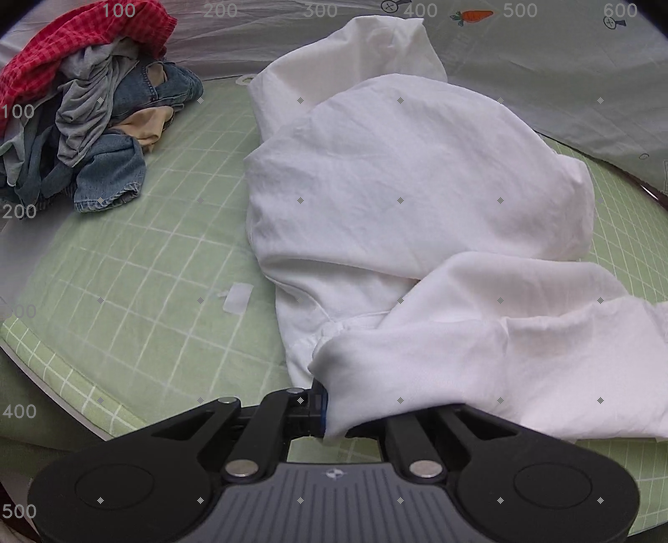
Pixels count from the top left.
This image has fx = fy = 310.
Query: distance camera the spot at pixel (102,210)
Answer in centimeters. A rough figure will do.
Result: I'd say 32 centimeters.
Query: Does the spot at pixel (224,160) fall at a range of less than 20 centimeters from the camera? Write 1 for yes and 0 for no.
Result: 0
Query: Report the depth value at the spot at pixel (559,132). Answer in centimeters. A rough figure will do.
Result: Its depth is about 43 centimeters.
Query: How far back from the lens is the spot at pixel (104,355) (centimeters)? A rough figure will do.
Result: Maybe 24 centimeters.
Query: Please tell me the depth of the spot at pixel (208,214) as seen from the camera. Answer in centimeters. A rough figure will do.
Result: Estimated at 31 centimeters.
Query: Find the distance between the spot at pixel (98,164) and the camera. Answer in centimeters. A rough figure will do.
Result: Somewhere near 30 centimeters.
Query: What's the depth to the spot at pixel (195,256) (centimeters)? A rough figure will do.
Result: 29 centimeters.
